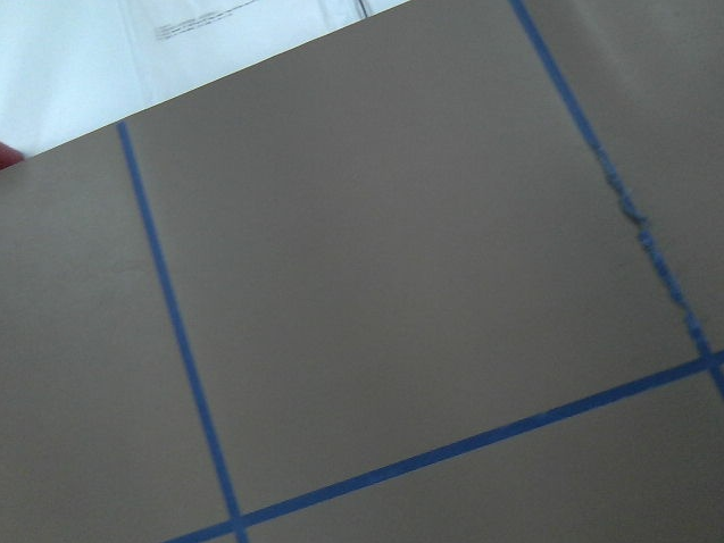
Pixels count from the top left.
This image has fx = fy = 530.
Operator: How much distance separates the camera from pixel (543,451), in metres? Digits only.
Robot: 0.412
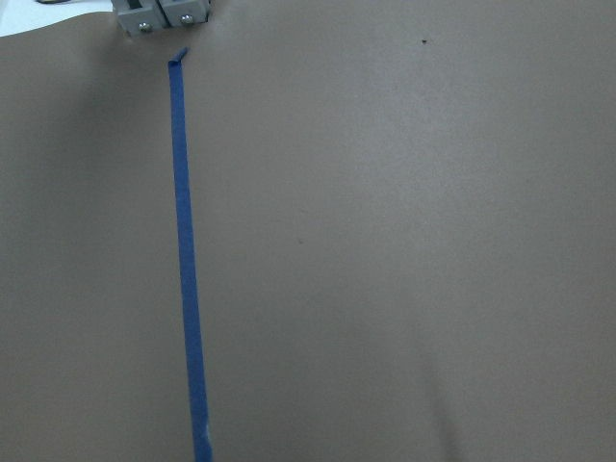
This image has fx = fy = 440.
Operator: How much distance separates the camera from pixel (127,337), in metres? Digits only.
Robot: 0.274
